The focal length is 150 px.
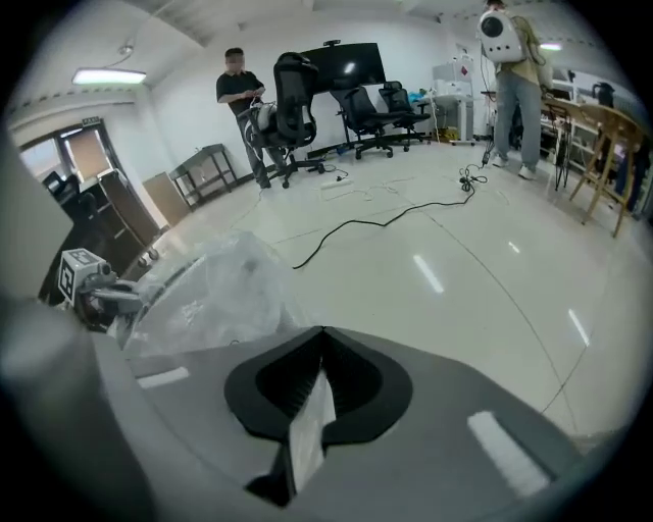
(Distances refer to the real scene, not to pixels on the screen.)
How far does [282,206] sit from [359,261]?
763mm

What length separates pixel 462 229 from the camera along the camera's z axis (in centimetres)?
44.7

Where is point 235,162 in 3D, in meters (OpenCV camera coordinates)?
(-1.689, -1.726, 2.340)

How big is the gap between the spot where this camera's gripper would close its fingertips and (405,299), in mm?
317

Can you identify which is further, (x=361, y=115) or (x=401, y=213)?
(x=361, y=115)

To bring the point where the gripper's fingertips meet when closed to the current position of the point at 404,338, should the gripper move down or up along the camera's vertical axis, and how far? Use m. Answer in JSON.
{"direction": "down", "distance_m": 0.123}

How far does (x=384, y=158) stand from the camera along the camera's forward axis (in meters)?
1.373

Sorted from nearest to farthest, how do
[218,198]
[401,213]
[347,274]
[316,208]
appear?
[347,274]
[401,213]
[316,208]
[218,198]

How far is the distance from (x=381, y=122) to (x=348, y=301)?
1.811 m

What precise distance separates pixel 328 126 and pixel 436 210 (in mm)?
2662

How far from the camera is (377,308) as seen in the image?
0.351m

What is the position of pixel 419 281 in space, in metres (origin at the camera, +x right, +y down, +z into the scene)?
(0.245, 0.068, 0.367)

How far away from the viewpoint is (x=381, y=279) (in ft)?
1.333

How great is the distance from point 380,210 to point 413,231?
207mm

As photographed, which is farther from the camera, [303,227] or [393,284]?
[303,227]

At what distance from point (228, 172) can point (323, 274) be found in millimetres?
3029

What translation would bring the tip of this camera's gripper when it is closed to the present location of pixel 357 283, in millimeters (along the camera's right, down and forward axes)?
(92, 24, 311)

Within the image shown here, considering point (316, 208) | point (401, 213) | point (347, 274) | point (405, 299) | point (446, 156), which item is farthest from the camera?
point (446, 156)

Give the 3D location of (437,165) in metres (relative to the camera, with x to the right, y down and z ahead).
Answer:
(0.879, -0.721, 0.967)

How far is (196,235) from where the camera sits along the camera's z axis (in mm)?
1222

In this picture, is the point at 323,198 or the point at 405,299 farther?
the point at 323,198

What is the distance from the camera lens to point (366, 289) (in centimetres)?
39.9

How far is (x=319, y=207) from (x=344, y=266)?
1.566ft

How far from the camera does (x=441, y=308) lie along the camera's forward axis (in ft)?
0.988

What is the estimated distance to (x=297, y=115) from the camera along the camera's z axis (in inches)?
39.14

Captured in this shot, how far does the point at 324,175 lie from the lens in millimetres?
1312

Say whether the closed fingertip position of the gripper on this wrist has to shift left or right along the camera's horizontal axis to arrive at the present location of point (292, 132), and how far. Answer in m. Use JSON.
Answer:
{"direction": "left", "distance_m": 0.276}
